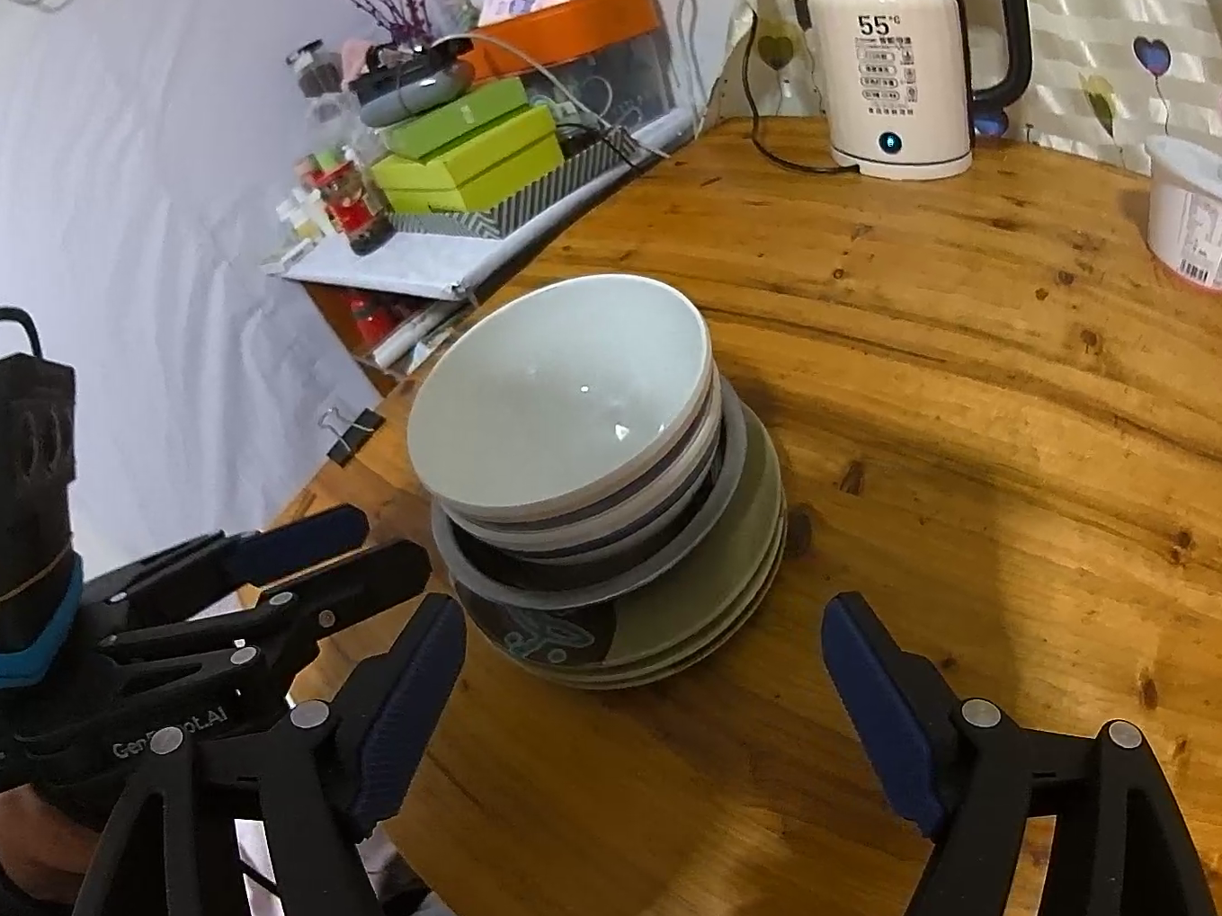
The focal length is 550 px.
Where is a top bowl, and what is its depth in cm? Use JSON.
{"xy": [578, 382], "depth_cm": 22.1}
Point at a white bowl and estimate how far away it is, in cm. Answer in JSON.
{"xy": [658, 495], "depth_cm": 16.3}
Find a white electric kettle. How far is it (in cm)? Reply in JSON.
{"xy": [888, 21], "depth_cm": 30.5}
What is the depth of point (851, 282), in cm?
33.0
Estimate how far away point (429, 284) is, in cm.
52.7
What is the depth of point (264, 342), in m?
0.941
